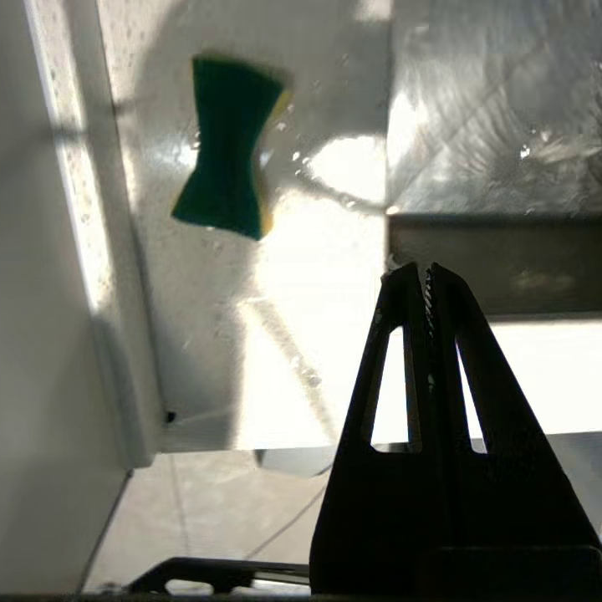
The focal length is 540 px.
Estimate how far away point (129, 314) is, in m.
0.317
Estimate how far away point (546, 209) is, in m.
0.571
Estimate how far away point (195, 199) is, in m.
0.302
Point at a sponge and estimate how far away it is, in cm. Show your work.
Position in the image: (239, 94)
Endpoints: (220, 227), (242, 61)
Size in the image = √((242 − 220)² + (227 − 61)²) = 167 px
Actual size ≈ 8.9 cm
Depth = focal length × actual size ÷ size in the image = 540 × 8.9 ÷ 167 = 28.8 cm
